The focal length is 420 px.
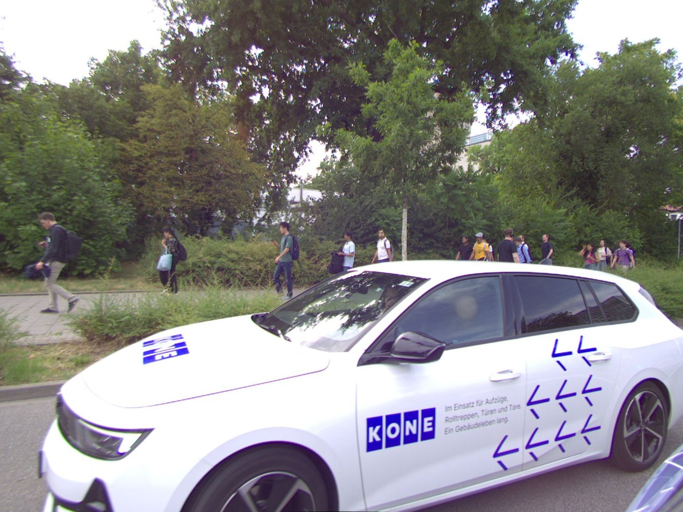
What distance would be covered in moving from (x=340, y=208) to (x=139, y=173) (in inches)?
611

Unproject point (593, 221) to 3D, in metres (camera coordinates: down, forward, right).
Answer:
(-1.50, 19.22, 11.42)

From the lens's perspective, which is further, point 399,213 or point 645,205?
point 645,205

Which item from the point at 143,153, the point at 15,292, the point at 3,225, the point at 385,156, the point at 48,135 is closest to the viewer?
the point at 385,156

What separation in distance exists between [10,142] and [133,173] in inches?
449

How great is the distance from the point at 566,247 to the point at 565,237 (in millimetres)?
906

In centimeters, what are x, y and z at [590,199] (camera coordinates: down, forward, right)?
(-273, 2123, 1244)

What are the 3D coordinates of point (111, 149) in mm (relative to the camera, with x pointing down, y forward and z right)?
(-4522, 18670, -10171)

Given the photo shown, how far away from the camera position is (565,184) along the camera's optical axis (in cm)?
2047

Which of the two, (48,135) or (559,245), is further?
(559,245)

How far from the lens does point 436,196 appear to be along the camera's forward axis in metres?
14.6

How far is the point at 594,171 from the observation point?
22.3m

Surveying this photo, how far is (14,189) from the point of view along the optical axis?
1074 cm

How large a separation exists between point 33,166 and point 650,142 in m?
26.2

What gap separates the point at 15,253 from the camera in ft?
37.5

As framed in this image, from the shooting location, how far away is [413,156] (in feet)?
22.6

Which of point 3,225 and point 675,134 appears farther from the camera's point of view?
point 675,134

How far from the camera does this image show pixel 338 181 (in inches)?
563

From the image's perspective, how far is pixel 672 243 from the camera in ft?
75.7

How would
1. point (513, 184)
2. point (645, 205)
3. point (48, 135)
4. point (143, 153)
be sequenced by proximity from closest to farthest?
point (48, 135) → point (143, 153) → point (513, 184) → point (645, 205)

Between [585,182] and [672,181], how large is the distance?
12.1ft

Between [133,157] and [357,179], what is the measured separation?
1109 centimetres

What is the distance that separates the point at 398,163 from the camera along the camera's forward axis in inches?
258
